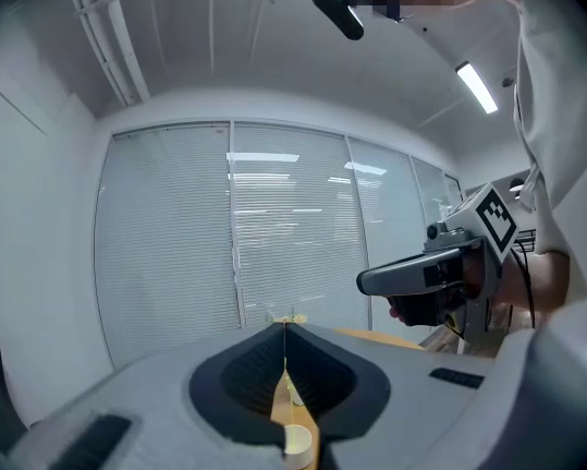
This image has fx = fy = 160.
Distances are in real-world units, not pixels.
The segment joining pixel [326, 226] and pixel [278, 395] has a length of 1.11 m.
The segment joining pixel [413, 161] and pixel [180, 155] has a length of 2.67 m.
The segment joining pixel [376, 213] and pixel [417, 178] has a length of 1.09 m.
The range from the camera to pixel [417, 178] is 1.88 m.
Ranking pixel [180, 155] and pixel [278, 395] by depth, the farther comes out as pixel [180, 155].
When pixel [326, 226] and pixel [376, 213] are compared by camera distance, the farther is pixel [376, 213].
